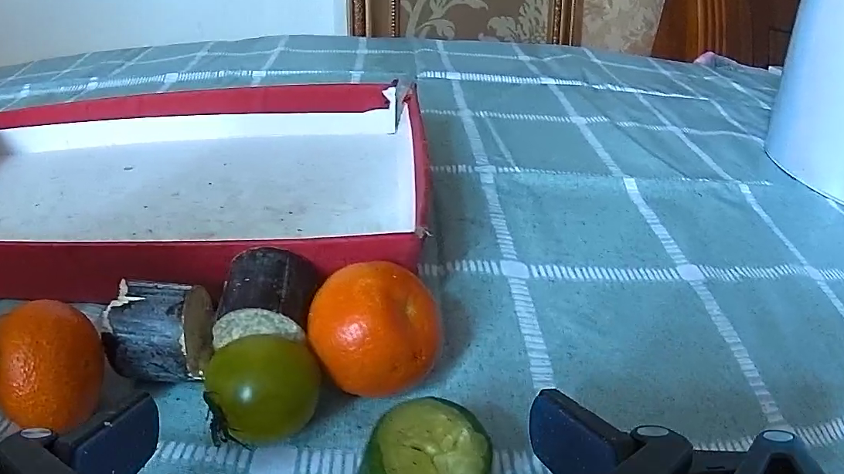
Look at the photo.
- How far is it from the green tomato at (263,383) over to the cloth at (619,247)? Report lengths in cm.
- Roughly 19.1 cm in a straight line.
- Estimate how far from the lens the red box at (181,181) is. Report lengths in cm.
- 32.2 cm.
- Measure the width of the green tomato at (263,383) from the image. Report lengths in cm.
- The green tomato at (263,383): about 3.2 cm.
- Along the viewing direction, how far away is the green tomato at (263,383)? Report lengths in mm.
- The camera is 155 mm from the green tomato at (263,383).
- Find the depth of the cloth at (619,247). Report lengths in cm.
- The cloth at (619,247) sits about 25.9 cm away.
